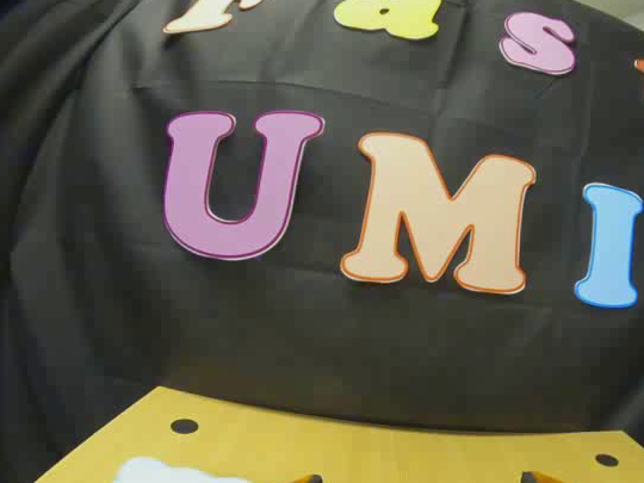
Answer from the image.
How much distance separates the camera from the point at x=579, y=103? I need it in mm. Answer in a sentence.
The distance from the camera to the point at x=579, y=103 is 596 mm.
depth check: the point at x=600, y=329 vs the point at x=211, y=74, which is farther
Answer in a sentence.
For the point at x=600, y=329 versus the point at x=211, y=74, the deeper object is the point at x=211, y=74.
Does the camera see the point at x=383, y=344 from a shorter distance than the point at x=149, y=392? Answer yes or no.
Yes.
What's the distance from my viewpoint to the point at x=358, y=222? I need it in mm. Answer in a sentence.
In camera coordinates, the point at x=358, y=222 has a depth of 590 mm.
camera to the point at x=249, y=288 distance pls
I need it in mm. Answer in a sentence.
The picture puts the point at x=249, y=288 at a depth of 630 mm.
